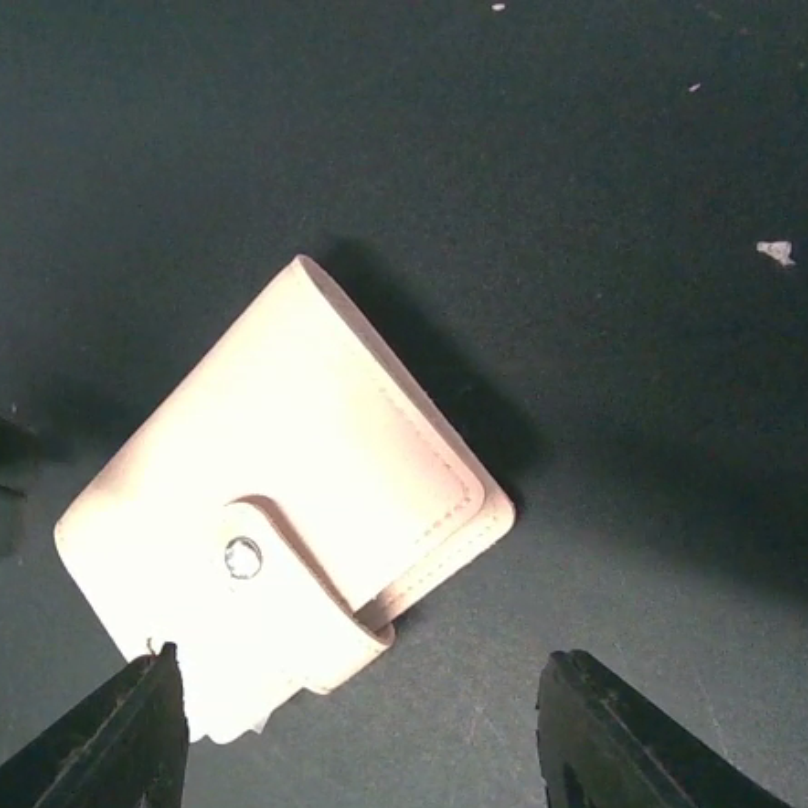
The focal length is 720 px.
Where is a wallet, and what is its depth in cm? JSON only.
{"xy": [298, 494], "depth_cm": 15.8}
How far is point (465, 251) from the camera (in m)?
0.162
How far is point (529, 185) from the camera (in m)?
0.156
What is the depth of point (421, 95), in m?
0.166
